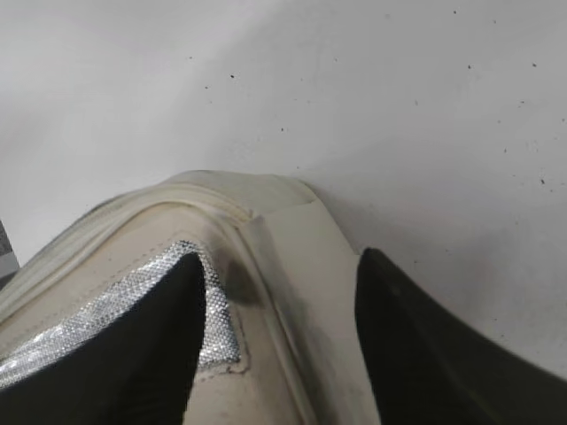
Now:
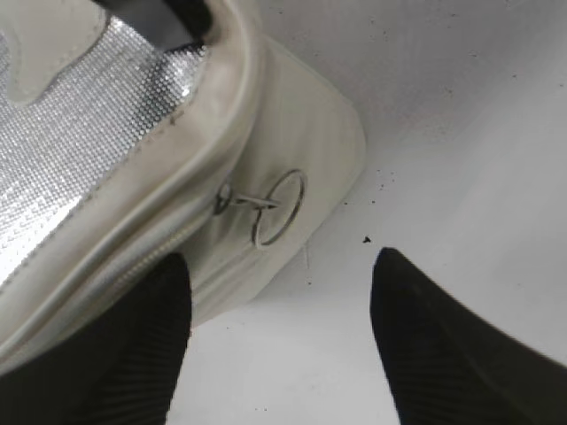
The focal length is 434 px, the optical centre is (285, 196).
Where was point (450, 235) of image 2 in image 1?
out of view
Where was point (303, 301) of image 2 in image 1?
out of view
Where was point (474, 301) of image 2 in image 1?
out of view
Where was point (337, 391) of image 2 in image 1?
out of view
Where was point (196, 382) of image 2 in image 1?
out of view
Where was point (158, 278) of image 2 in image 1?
on the gripper
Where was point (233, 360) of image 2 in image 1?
out of view
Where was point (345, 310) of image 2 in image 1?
out of view
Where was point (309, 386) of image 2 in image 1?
out of view
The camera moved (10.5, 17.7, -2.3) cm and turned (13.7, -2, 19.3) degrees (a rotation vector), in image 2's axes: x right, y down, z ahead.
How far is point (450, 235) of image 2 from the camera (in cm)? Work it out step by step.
In image 1: out of view, so can't triangulate
Depth ≈ 19.0 cm
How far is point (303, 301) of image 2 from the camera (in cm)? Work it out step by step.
In image 1: out of view, so can't triangulate
Depth ≈ 21.1 cm
